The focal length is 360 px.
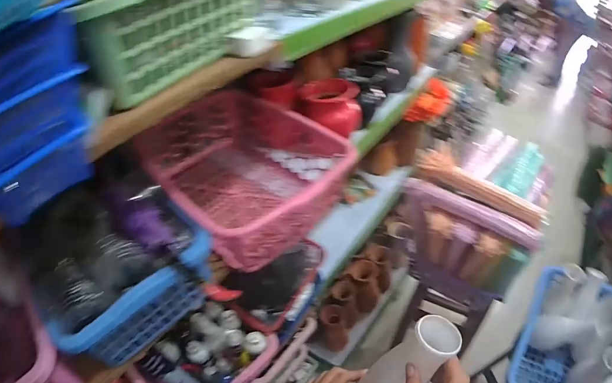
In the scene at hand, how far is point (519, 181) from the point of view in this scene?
791mm

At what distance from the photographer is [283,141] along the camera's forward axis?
858 millimetres

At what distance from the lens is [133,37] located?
13.31 inches

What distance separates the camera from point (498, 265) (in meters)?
0.703

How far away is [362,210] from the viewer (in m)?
1.261

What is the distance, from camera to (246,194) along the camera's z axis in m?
0.773

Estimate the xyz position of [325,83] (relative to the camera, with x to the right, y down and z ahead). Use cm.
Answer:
(4.5, -25.6, 82.9)

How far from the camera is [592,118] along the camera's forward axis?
2.681 meters

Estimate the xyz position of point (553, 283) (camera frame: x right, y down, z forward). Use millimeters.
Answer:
(684, 287, 816)

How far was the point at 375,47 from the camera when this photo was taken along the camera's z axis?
1.041 meters

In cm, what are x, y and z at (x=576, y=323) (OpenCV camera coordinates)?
(66.9, 36.8, 68.3)

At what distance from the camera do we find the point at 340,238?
47.37 inches
